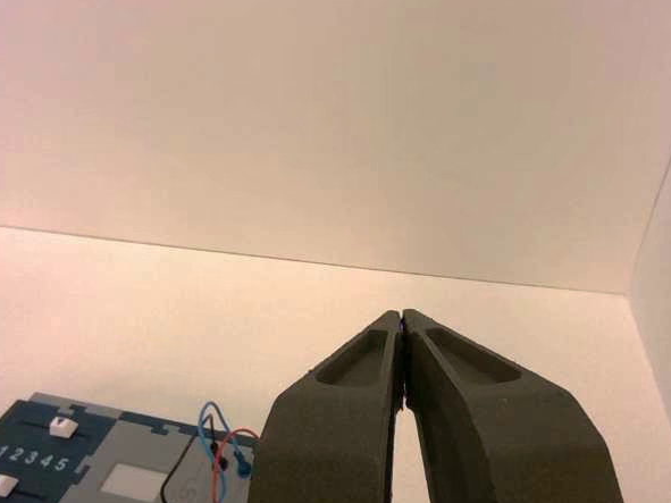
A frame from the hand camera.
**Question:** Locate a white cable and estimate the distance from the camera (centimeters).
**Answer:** I'd need a view that shows the white cable, and this one doesn't.

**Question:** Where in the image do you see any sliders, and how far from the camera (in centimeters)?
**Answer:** x=63, y=428, 45cm

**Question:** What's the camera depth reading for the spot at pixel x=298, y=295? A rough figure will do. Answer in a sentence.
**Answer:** That's 71cm.

